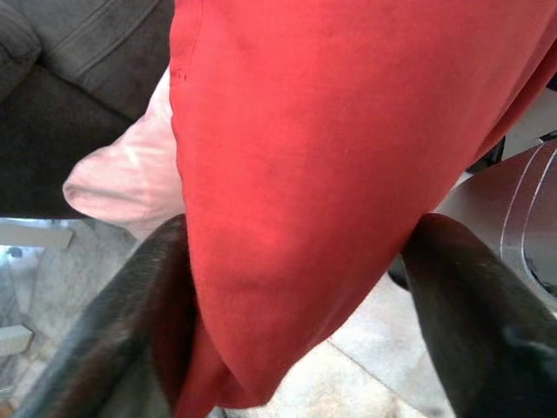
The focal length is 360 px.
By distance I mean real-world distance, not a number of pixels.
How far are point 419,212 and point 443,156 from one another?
0.015 meters

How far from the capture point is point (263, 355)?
6.7cm

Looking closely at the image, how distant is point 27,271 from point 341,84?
1089 millimetres

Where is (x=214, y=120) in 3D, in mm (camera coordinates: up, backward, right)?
(15, -63, -12)

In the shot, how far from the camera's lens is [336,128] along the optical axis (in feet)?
0.196

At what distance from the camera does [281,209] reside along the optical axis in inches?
2.37

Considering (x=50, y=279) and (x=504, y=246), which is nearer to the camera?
(x=504, y=246)

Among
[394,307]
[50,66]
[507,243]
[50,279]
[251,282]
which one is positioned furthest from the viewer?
[50,279]

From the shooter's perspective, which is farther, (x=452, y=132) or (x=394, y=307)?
(x=394, y=307)

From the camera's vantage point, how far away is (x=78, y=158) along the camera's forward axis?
52.7 centimetres

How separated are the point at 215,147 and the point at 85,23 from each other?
49.7 centimetres

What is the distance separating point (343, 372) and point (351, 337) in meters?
0.066

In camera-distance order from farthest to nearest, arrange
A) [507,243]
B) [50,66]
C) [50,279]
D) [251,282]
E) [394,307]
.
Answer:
[50,279]
[394,307]
[50,66]
[507,243]
[251,282]

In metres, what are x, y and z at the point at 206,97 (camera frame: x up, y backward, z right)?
(0.020, -0.064, -0.013)

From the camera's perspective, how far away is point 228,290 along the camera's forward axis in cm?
6.2

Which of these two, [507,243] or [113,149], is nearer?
[507,243]

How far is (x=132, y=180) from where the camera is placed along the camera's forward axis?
0.508m

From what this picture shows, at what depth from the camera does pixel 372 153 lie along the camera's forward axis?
0.062 metres

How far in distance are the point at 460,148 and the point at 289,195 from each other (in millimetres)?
42

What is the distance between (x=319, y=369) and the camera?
674 mm

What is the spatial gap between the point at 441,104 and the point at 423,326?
5.0 centimetres

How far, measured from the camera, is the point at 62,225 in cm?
89.3

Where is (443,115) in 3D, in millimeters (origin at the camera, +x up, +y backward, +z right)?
(17, -65, 30)
